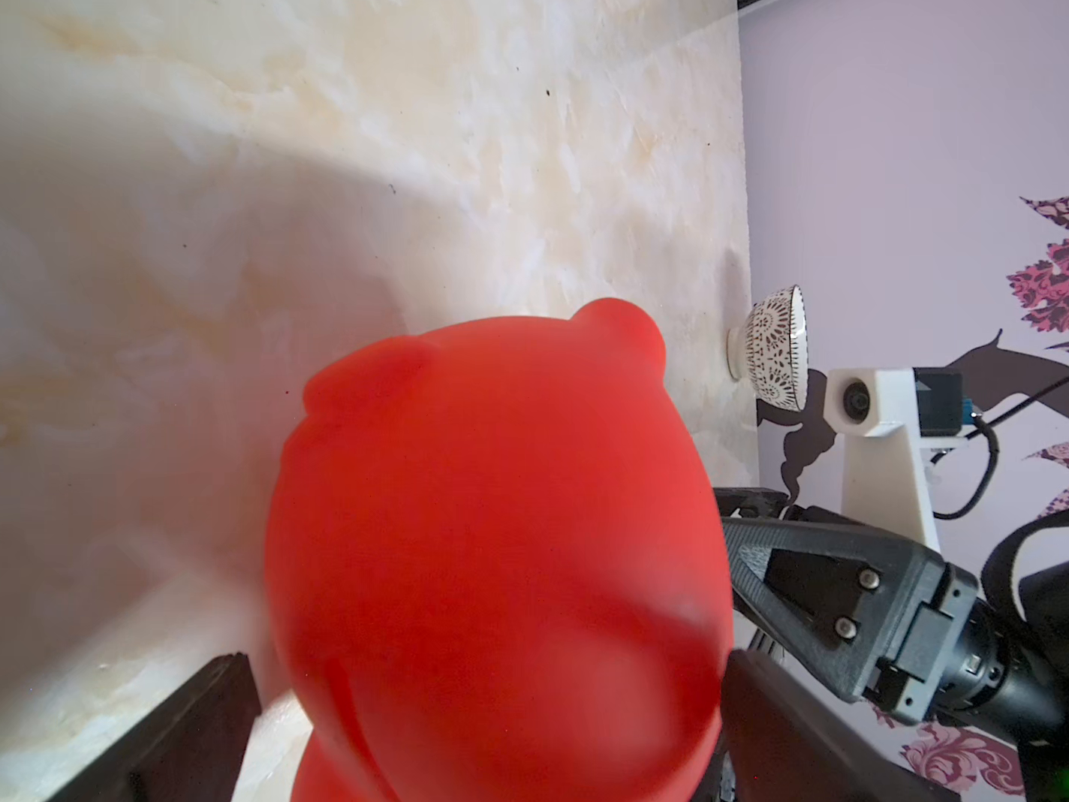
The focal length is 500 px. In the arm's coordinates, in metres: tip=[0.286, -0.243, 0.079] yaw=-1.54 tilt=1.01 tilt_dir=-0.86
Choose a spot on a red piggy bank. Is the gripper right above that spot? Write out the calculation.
Red piggy bank: at (498, 553)
Going straight down, the gripper lands at: (481, 685)
Error right in the image ≈ -0.010 m (measured parallel to the ground, though from here the point appears right of the landing spot)
Error up in the image ≈ 0.025 m
Image right, in the arm's axes = (cos(yaw), sin(yaw)) = (cos(-1.54), sin(-1.54)) = (0.031, -1.000)
Image up, in the arm's axes = (-sin(yaw), cos(yaw)) = (1.000, 0.031)
Move = error right × image right + error up × image up = -0.010 × (0.031, -1.000) + 0.025 × (1.000, 0.031) = (0.025, 0.011) m
New position = tip + move = (0.286, -0.243) + (0.025, 0.011) = (0.311, -0.232) m
Length of the move = √(0.025² + 0.011²) = 0.027 m
Lined up (within 0.02 m)? 0.027 ≥ 0.02, so no
